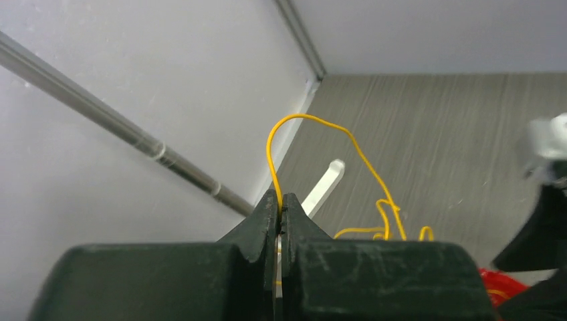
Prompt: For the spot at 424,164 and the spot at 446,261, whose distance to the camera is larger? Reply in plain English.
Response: The spot at 424,164.

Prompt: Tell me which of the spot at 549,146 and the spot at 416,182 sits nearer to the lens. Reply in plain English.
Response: That would be the spot at 549,146.

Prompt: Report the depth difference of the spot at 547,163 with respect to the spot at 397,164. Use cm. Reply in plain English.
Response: Approximately -39.4cm.

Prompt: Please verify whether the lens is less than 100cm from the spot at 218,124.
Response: yes

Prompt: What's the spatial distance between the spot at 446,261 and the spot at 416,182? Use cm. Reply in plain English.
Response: Roughly 54.0cm.

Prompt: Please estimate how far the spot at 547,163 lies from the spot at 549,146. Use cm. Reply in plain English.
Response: Close to 1.1cm.

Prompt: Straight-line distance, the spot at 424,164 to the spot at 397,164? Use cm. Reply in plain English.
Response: Somewhere around 4.8cm.

